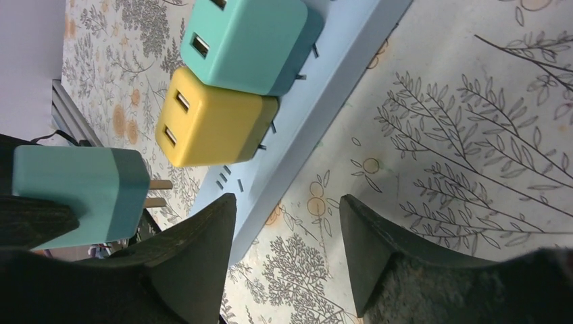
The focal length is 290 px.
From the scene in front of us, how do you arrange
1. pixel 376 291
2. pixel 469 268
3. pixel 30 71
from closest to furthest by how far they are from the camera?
pixel 469 268 < pixel 376 291 < pixel 30 71

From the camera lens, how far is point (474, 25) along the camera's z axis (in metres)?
0.114

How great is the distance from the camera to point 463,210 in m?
0.121

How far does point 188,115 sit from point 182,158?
20 millimetres

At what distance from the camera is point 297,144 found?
14.7 cm

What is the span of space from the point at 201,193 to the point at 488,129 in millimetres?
163

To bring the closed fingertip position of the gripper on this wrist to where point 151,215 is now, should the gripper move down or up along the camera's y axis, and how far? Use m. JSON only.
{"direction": "down", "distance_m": 0.035}

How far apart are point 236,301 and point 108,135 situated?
0.929 ft

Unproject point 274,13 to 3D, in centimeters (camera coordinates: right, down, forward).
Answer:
(-0.5, -5.4, 10.4)

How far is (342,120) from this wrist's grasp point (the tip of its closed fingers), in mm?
51

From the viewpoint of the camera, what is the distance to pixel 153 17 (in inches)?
10.90

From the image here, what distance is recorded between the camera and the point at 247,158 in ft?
0.510

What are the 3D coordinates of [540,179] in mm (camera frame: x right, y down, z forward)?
(91, 5, 104)

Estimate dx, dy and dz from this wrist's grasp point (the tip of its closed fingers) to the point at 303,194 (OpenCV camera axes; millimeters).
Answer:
(9, -1, 26)

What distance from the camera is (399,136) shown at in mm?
136

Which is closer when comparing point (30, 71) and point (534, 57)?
point (534, 57)

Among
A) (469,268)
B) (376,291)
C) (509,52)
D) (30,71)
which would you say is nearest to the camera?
(469,268)

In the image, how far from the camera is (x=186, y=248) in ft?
0.263

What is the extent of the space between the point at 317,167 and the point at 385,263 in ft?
0.304

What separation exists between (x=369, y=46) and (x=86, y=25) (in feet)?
1.438

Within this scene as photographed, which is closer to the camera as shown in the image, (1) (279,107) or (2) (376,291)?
(2) (376,291)

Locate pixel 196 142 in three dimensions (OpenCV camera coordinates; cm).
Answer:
(-3.9, -1.0, 12.3)

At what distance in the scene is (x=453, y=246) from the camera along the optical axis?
0.409ft

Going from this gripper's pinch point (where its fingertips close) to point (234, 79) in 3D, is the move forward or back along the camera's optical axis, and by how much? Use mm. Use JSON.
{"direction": "back", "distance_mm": 35}

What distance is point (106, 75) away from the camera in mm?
366

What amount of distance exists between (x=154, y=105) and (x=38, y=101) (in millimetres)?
419

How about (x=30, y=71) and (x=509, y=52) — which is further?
(x=30, y=71)
